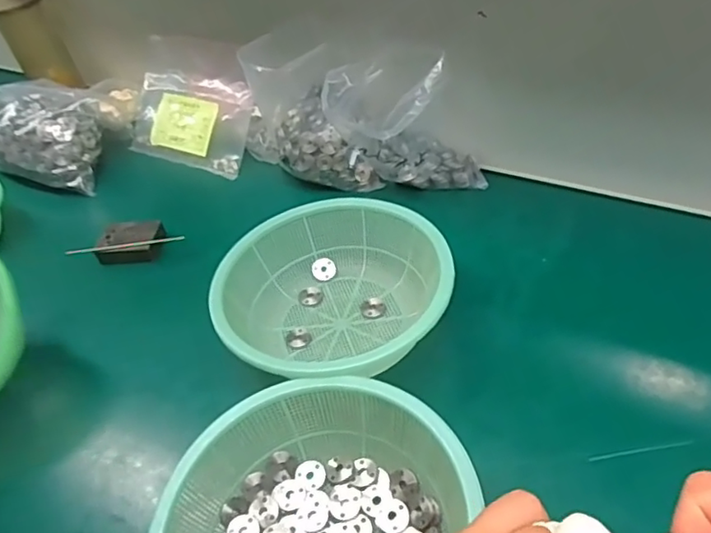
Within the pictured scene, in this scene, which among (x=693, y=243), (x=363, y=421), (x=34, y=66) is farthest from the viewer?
(x=34, y=66)

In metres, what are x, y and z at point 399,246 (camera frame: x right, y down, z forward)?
(0.039, -0.018, 0.516)

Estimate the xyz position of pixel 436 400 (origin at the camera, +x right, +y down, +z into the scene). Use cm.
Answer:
(6.1, 10.2, 44.2)

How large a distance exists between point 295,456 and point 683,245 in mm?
369

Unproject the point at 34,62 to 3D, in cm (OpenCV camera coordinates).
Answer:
(-45.5, -29.0, 83.0)

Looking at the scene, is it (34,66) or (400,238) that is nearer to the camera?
(400,238)

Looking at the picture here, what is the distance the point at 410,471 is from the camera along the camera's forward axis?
38.9 cm

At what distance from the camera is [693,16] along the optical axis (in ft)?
1.475

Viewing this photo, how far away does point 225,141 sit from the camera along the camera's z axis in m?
0.696

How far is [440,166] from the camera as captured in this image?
607 millimetres

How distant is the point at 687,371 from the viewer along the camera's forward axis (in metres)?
0.431

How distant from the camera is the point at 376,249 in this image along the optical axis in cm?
53.6

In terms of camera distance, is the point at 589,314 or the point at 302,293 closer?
the point at 589,314

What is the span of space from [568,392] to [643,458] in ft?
0.219

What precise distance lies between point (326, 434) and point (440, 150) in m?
0.338

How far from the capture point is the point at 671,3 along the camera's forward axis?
452 mm

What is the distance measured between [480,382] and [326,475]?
138 mm

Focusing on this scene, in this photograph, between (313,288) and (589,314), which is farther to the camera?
(313,288)

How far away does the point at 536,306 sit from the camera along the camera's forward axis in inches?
19.16

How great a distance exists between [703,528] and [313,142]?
1.588 feet

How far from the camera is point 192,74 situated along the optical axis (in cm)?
70.6

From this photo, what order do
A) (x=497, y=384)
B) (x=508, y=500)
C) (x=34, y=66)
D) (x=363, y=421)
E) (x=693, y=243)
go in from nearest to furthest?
(x=508, y=500) < (x=363, y=421) < (x=497, y=384) < (x=693, y=243) < (x=34, y=66)

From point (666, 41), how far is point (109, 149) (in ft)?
2.061
